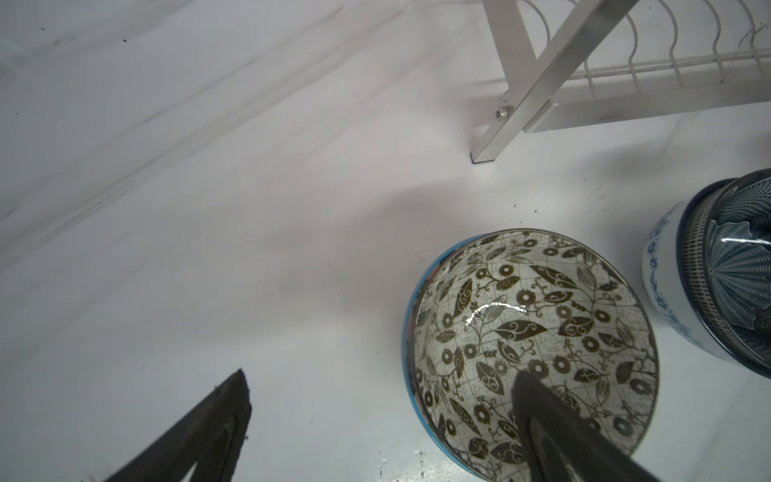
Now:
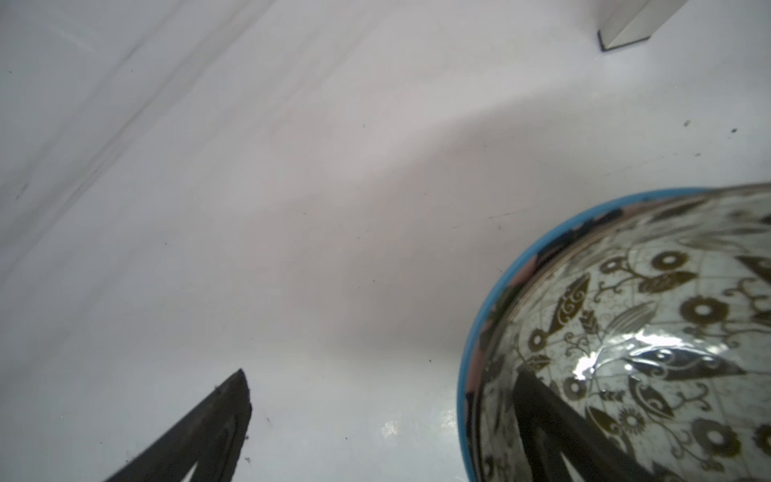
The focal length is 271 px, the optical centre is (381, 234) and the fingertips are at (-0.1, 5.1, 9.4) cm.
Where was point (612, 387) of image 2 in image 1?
[490, 348]
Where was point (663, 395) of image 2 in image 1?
[515, 349]
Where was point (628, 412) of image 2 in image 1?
[499, 363]
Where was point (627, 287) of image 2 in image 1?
[491, 287]
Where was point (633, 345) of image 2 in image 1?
[497, 321]
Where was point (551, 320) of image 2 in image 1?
[455, 308]
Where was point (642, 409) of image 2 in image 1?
[505, 360]
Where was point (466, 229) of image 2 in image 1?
[401, 259]
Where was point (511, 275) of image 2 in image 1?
[426, 276]
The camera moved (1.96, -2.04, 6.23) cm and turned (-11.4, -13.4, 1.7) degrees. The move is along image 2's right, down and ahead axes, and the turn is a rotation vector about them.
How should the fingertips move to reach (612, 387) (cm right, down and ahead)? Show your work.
In image 1: (490, 348)
Lens distortion: small
Without the rotation = (490, 348) rotated by (11.4, 13.4, -1.7) degrees = (566, 295)
Parallax in y = 295 - 387 = -92 px
Pixels from centre = 295 - 234 = 61 px
Depth = (focal length * move down - pixels from centre * move ahead) / parallax = (271 * (-2.04) - 61 * 6.23) / (-92) = (-552.84 - 380.03) / (-92) = -932.87 / (-92) = 10.1 cm
Right of the camera ~ 8.6 cm
Down from the camera ~ 5.3 cm
Offset = (right, down, depth) - fingertips = (8.6, 5.3, 10.1) - (-0.1, 5.1, 9.4) = (8.7, 0.2, 0.7) cm
Between the fingers? no
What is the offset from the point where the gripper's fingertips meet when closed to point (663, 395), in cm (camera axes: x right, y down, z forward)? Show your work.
In image 1: (515, 349)
Lens distortion: small
Without the rotation = (515, 349) rotated by (11.4, 13.4, -1.7) degrees = (596, 297)
Parallax in y = 297 - 395 = -98 px
Pixels from centre = 297 - 234 = 63 px
Depth = (focal length * move down - pixels from centre * move ahead) / parallax = (271 * (-2.04) - 63 * 6.23) / (-98) = (-552.84 - 392.49) / (-98) = -945.33 / (-98) = 9.6 cm
Right of the camera ~ 10.1 cm
Down from the camera ~ 5.4 cm
Offset = (right, down, depth) - fingertips = (10.1, 5.4, 9.6) - (-0.1, 5.1, 9.4) = (10.2, 0.3, 0.2) cm
Between the fingers? no
